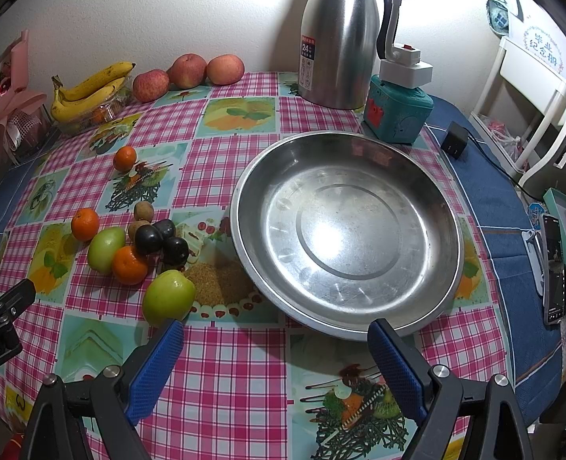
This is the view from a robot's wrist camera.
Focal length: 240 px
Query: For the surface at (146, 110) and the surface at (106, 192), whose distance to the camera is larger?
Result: the surface at (146, 110)
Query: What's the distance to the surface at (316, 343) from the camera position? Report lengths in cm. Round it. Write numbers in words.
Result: eighteen centimetres
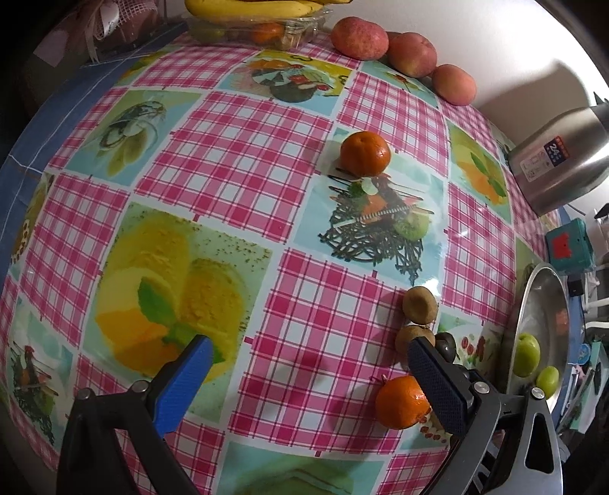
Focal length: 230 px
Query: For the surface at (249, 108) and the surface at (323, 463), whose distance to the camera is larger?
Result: the surface at (249, 108)
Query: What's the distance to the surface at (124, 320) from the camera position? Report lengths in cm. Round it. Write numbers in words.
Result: eleven centimetres
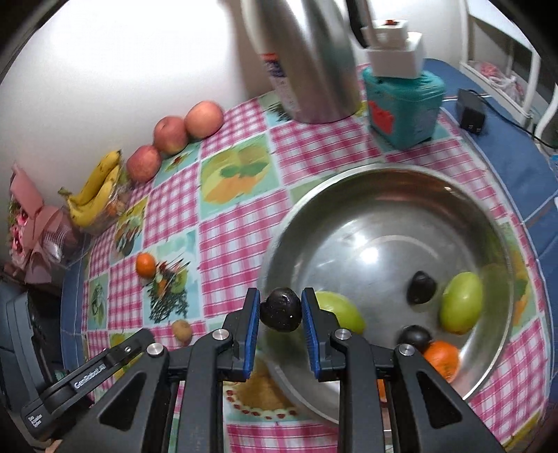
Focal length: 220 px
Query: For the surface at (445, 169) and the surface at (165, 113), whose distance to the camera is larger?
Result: the surface at (165, 113)
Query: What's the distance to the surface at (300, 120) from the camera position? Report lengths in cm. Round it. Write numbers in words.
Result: twenty-eight centimetres
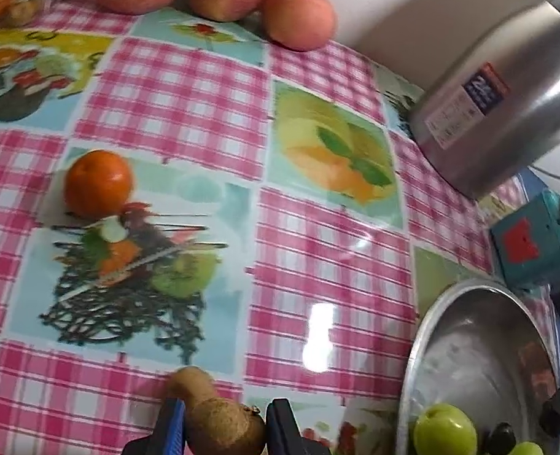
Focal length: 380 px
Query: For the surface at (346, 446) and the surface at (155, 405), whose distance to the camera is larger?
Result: the surface at (346, 446)
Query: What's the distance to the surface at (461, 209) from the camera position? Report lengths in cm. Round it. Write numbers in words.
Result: thirty-five centimetres
